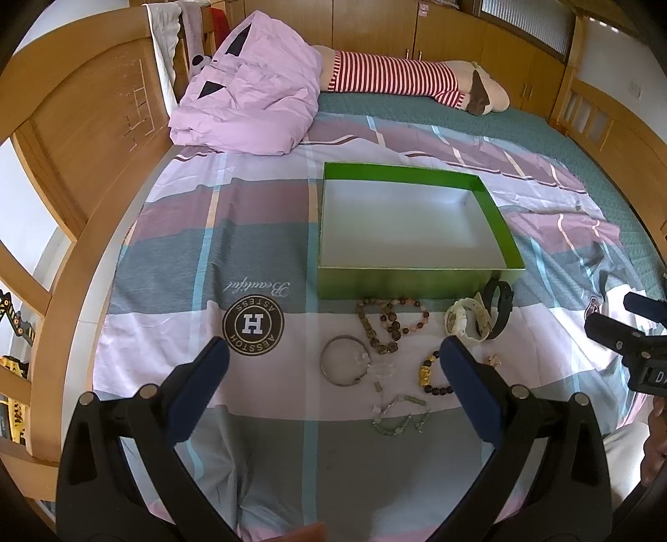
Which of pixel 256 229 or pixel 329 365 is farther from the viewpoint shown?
pixel 256 229

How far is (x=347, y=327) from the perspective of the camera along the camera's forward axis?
0.303 metres

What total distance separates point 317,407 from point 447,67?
121.0 cm

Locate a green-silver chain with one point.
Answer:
(398, 417)

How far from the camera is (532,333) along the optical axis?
0.288m

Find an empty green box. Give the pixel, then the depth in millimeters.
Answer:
(413, 282), 291 millimeters

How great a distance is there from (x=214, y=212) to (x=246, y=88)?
31.8 centimetres

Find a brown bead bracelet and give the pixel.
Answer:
(390, 323)

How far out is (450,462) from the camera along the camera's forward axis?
20.2 centimetres

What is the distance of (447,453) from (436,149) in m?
0.628

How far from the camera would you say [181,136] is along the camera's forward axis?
47.4 centimetres

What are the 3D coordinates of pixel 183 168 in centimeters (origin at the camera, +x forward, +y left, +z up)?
(51.0, 36.2, 23.3)

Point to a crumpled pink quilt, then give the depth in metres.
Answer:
(250, 104), 0.501 metres

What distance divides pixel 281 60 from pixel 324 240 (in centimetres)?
56.7

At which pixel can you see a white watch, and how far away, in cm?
[465,324], 26.8 cm

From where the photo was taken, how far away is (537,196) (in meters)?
0.484

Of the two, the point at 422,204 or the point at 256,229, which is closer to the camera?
the point at 256,229

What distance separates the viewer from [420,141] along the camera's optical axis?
0.578 metres

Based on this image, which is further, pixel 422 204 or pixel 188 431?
pixel 422 204

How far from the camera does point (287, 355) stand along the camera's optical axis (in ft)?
0.924

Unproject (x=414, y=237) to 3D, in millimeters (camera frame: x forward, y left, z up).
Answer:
(386, -126, 43)

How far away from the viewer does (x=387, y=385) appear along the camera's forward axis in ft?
0.859

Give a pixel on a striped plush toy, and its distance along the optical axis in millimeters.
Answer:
(396, 81), 782 millimeters
